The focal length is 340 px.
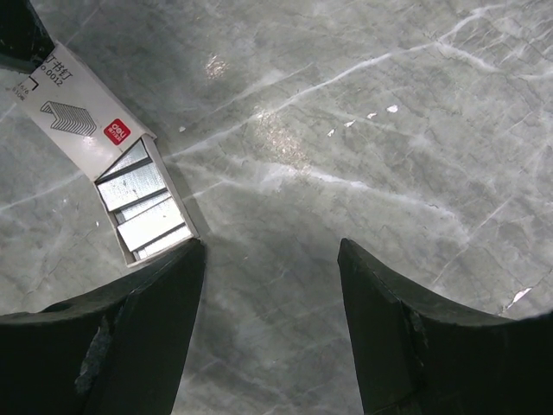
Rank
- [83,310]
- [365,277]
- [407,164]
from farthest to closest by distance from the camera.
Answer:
[407,164] → [365,277] → [83,310]

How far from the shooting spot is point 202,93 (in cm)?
15.4

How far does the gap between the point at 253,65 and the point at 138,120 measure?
0.188 feet

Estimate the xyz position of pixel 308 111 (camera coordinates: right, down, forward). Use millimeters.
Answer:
(12, -42, 153)

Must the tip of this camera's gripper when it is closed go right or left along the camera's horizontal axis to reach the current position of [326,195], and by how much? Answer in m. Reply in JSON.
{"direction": "right", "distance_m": 0.025}

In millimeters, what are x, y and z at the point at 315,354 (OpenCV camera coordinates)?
(15, 67, 152)

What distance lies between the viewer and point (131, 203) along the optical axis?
0.15 meters

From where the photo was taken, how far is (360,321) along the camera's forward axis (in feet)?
0.35

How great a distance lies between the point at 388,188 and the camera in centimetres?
15.2

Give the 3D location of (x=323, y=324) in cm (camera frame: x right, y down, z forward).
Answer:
(1.8, 5.3, 15.2)

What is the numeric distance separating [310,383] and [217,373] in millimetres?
42

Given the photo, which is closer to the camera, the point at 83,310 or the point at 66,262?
the point at 83,310

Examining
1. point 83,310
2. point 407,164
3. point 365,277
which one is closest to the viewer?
point 83,310

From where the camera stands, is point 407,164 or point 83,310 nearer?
point 83,310

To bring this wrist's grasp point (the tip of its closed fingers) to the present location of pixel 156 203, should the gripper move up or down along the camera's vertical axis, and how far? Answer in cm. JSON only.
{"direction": "up", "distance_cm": 1.9}

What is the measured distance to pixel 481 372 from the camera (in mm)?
47

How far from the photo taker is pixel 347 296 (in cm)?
12.9

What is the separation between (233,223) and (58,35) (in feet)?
0.39

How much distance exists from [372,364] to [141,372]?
0.06 metres

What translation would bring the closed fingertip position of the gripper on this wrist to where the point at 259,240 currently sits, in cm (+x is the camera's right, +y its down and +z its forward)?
(-0.5, -0.3, 0.4)

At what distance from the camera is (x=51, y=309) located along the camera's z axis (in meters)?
0.08

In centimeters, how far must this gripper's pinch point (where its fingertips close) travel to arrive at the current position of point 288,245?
0.8

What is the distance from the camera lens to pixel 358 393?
0.498 feet

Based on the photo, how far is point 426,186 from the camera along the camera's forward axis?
0.15 m

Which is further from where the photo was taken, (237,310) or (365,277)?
(237,310)

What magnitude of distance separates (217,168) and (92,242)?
0.218 ft

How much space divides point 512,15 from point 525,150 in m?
0.06
